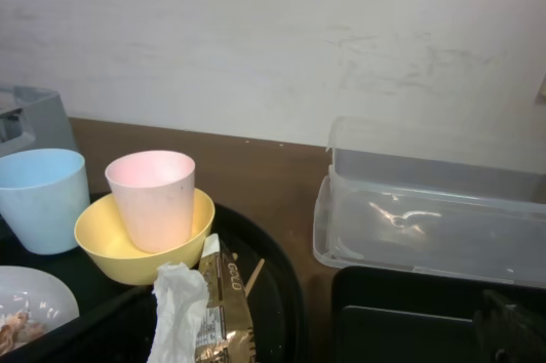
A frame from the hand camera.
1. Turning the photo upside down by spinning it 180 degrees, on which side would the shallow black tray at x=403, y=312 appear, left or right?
Left.
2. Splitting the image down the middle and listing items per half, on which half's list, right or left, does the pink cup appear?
Left.
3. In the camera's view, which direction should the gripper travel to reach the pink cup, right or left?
Left.
